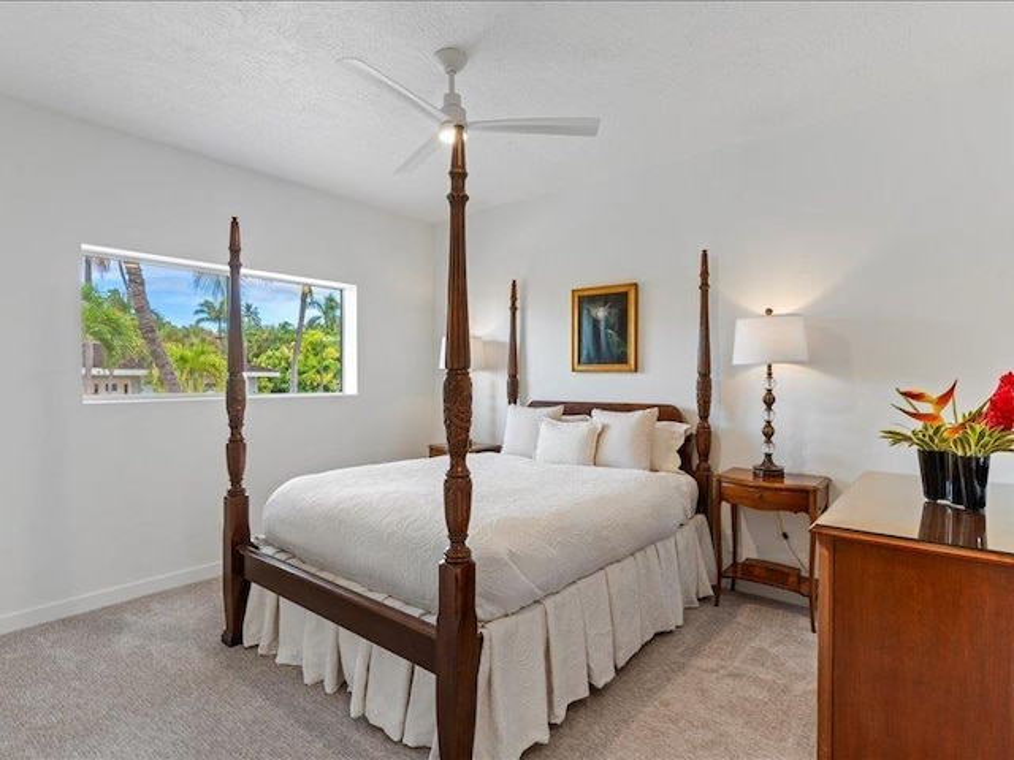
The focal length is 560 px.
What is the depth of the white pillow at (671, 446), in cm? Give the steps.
Endpoints: (671, 421), (671, 472)
Real size ≈ 31.7 cm
Size in the image = 472 - 421 = 51 px
Depth = focal length × real size / size in the image = 560 × 31.7 / 51 = 348.1 cm
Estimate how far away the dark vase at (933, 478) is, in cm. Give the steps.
Endpoints: (932, 449), (934, 502)
Real size ≈ 17.6 cm
Size in the image = √((934 - 932)² + (502 - 449)²) = 53 px
Depth = focal length × real size / size in the image = 560 × 17.6 / 53 = 186.0 cm
